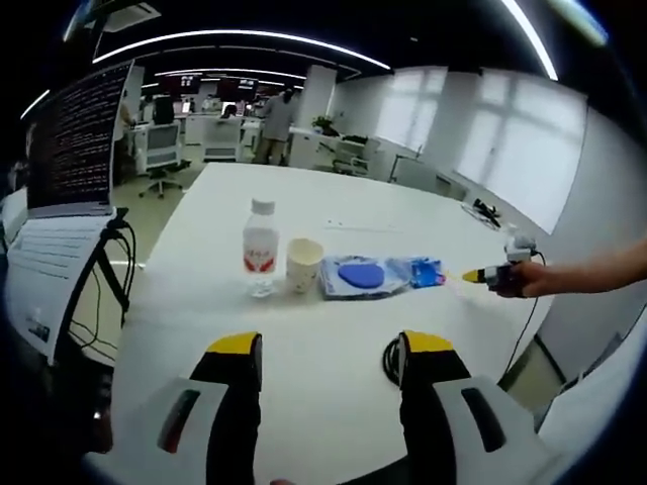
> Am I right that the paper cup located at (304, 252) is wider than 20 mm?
Yep.
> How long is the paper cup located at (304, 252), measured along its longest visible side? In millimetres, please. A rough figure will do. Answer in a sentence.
It's 99 mm long.
